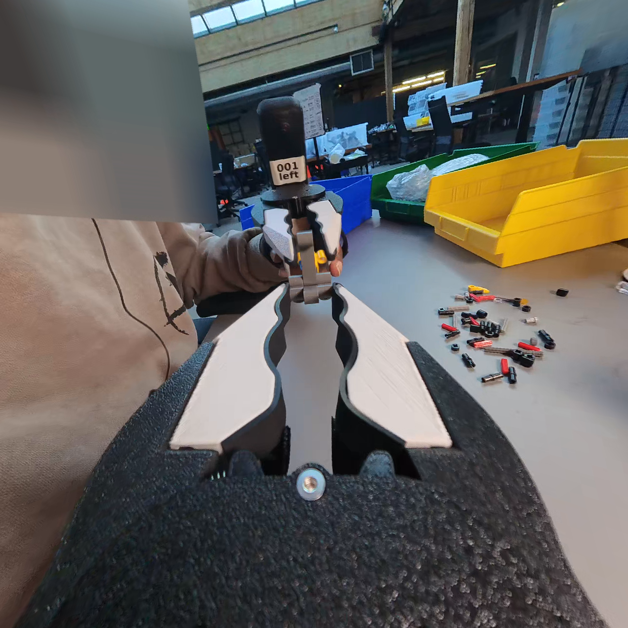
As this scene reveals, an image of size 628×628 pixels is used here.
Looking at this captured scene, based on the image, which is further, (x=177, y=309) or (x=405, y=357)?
(x=177, y=309)

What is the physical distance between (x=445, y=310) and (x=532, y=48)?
274.33 inches

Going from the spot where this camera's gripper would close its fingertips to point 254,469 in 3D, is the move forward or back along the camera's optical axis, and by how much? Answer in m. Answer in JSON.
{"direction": "back", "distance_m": 0.095}

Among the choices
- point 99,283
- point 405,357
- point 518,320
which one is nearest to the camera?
point 405,357

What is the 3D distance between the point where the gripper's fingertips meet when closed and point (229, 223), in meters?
4.869

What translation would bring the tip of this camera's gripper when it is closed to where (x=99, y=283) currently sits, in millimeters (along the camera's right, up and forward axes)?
(-188, 12, 79)

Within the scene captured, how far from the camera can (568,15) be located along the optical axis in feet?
12.318

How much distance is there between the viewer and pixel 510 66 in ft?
15.759

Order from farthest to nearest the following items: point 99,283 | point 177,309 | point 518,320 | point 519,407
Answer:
point 177,309, point 518,320, point 99,283, point 519,407

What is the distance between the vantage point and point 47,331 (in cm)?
18.3

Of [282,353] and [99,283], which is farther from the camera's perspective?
[99,283]

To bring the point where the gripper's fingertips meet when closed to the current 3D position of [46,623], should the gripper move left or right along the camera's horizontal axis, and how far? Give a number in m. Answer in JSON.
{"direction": "left", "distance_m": 0.039}

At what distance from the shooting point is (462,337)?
27.2 centimetres

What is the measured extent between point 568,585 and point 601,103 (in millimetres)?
6214

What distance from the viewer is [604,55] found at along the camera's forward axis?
11.366 feet

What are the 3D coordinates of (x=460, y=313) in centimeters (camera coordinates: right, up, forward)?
(16.9, 0.0, 30.5)

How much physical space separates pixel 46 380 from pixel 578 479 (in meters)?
0.341

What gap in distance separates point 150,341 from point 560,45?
6.701 meters

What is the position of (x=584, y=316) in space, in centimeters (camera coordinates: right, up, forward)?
(26.8, -0.2, 26.2)

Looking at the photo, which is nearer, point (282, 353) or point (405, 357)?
point (405, 357)

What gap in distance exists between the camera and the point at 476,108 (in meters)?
3.046

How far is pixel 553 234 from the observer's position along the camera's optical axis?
34.0 cm

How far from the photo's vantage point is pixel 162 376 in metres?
0.260

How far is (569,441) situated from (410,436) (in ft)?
0.620

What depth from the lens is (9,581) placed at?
14.2cm

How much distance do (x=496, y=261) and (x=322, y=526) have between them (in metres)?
0.427

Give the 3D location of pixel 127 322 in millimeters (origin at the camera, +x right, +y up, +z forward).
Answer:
(-174, -8, 245)
